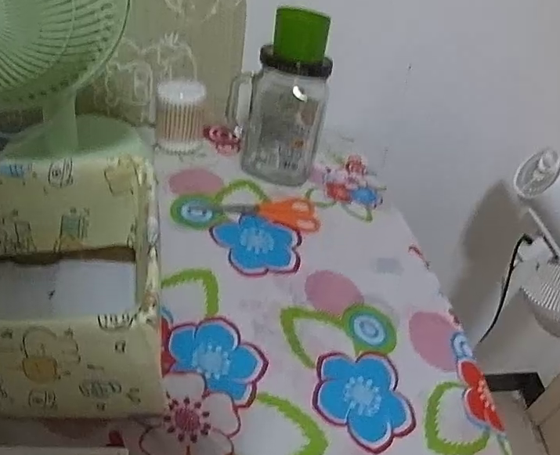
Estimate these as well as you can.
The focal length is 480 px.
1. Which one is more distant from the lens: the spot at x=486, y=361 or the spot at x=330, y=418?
spot at x=486, y=361
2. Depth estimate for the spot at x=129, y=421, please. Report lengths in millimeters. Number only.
276
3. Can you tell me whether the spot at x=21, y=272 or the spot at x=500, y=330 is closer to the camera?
spot at x=21, y=272
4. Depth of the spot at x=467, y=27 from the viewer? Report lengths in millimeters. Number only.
608
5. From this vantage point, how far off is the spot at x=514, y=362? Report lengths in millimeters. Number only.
1250
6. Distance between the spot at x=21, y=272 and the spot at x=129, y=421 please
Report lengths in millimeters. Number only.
161
